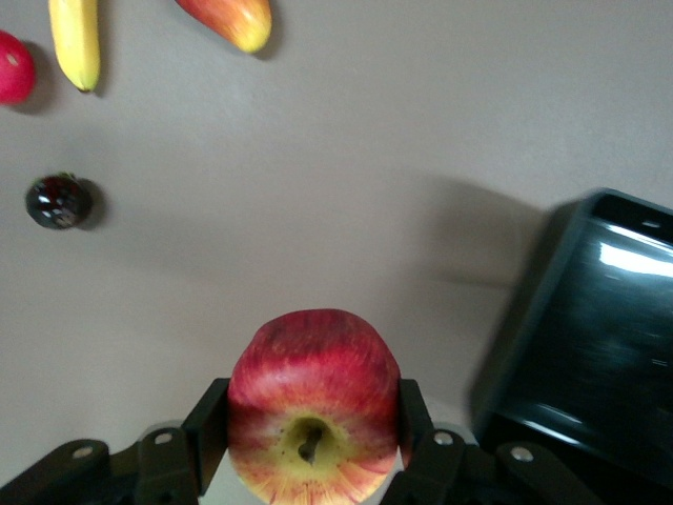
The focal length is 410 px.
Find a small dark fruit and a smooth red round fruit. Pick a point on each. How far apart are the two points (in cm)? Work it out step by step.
Small dark fruit: pixel (59, 202), depth ≈ 43.2 cm
Smooth red round fruit: pixel (17, 94), depth ≈ 41.6 cm
Difference across the image ≈ 11.3 cm
Depth difference = 43.2 - 41.6 = 1.6 cm
Distance = sqrt(difference across the image^2 + depth difference^2) = sqrt(11.3^2 + 1.6^2) = 11.4 cm
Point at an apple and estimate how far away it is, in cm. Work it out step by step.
Location: (311, 430)
Edges: (228, 404), (397, 409)
Size in pixels = sqrt((397 - 228)^2 + (409 - 404)^2) = 169 px
Real size ≈ 5.9 cm
Distance from the camera = focal length * real size / size in pixels = 410 * 5.9 / 169 = 14.3 cm
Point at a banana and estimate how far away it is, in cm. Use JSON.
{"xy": [74, 18], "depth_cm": 39.4}
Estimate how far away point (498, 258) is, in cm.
46.5
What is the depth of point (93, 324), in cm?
51.9
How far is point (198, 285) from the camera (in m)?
0.496
